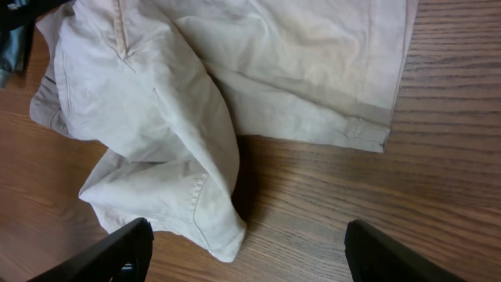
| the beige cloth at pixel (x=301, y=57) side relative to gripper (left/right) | Right. |
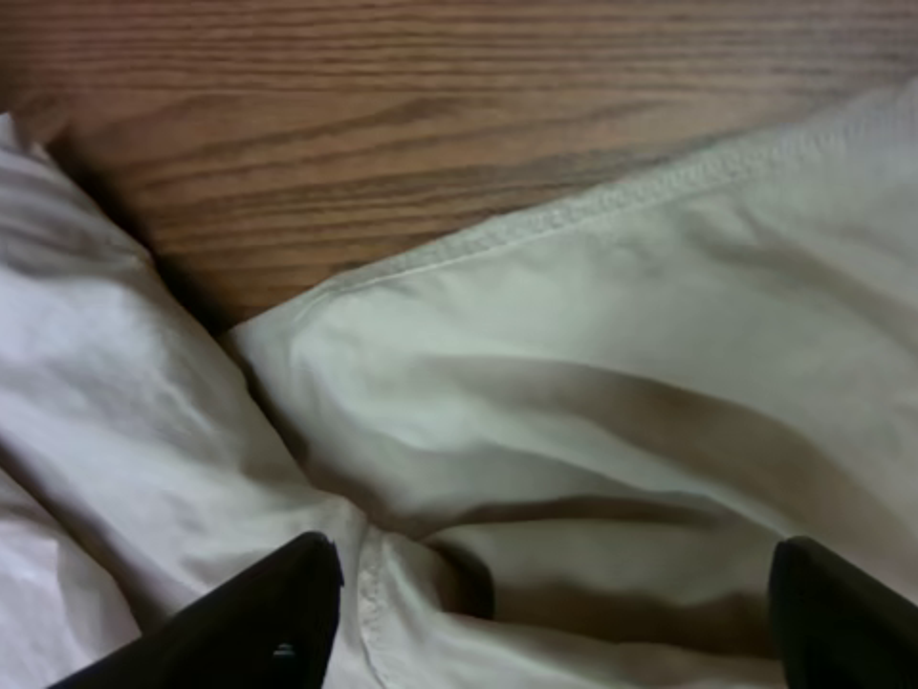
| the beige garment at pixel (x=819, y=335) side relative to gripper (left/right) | Right. |
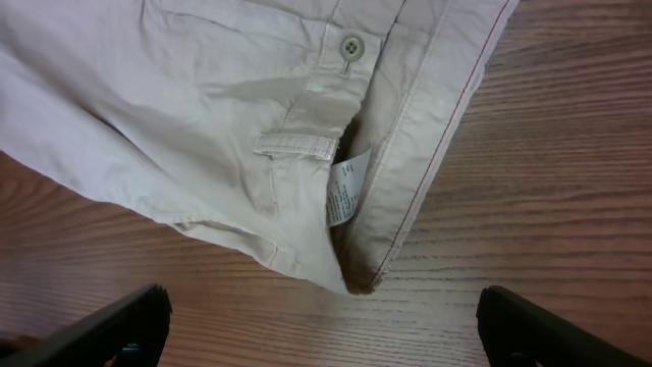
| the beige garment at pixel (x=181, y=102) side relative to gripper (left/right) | Left. |
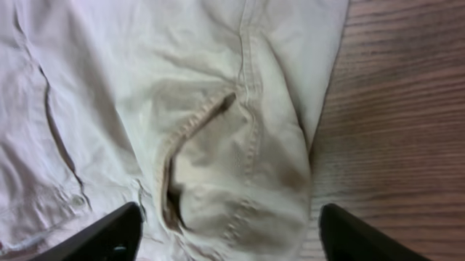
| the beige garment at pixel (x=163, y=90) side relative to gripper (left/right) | Left. |
